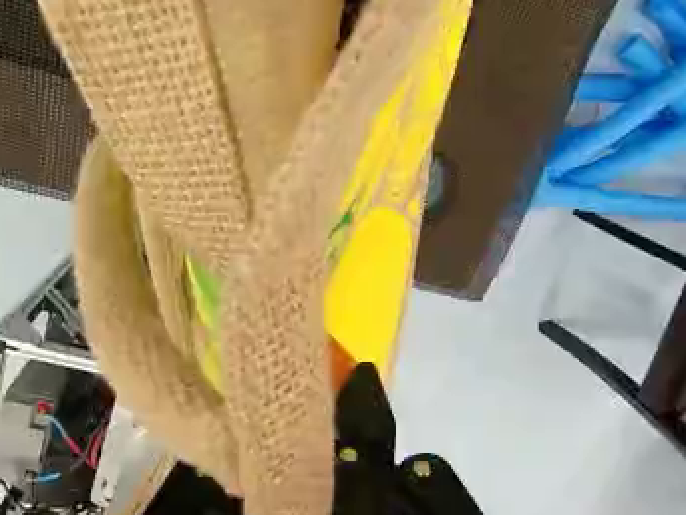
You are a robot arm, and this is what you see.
Pixel 62,480 vs pixel 279,504: is the first one farther from the camera?
=> yes
Determine whether pixel 426,341 or pixel 211,94 is closer to the camera. Use a full sentence.
=> In the depth comparison of pixel 426,341 and pixel 211,94, the closer one is pixel 211,94.
Please tell me the depth of pixel 635,404 as seen from the camera. Use a full sentence.
=> Looking through the camera, pixel 635,404 is about 1.117 meters away.
At what distance from the camera does pixel 414,348 appear? Use a full sentence.
=> Looking through the camera, pixel 414,348 is about 1.398 meters away.
In the actual world, pixel 635,404 is how far from pixel 414,348? Use a full sentence.
=> Between pixel 635,404 and pixel 414,348, the distance is 0.542 meters.
Estimate the distance between the camera and pixel 645,295. Use a full sentence.
=> The depth of pixel 645,295 is 1.469 meters.
